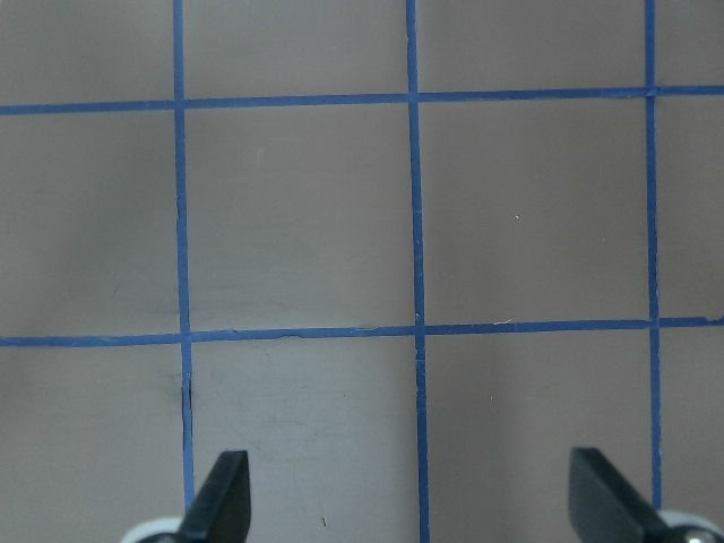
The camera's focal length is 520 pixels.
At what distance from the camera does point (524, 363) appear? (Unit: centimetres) 53.7 centimetres
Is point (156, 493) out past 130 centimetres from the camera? no
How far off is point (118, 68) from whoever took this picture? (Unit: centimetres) 53.6 centimetres
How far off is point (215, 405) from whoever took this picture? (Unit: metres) 0.537 metres
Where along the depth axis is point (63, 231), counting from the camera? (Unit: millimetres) 536 millimetres
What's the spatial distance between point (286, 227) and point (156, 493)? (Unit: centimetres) 30.5 centimetres
